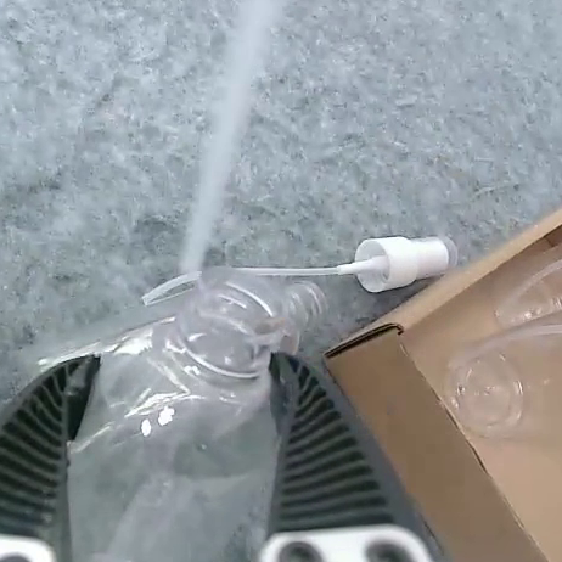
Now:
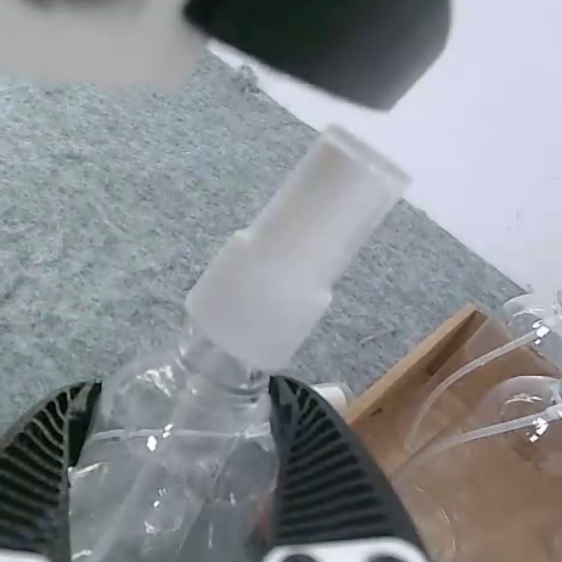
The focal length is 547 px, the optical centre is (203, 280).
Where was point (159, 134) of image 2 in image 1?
out of view
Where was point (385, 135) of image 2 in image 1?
out of view
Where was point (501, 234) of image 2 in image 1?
out of view
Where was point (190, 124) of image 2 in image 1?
out of view
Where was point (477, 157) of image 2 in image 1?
out of view
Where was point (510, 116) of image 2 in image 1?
out of view
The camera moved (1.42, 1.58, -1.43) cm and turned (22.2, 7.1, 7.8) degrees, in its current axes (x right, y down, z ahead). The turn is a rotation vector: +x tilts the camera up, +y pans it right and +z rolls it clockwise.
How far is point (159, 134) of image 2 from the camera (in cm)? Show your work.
Same point in image 1: out of view, so can't triangulate
Depth by eye ~ 36.4 cm
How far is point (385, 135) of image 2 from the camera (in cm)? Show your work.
Same point in image 1: out of view, so can't triangulate
Depth by eye ~ 43.7 cm
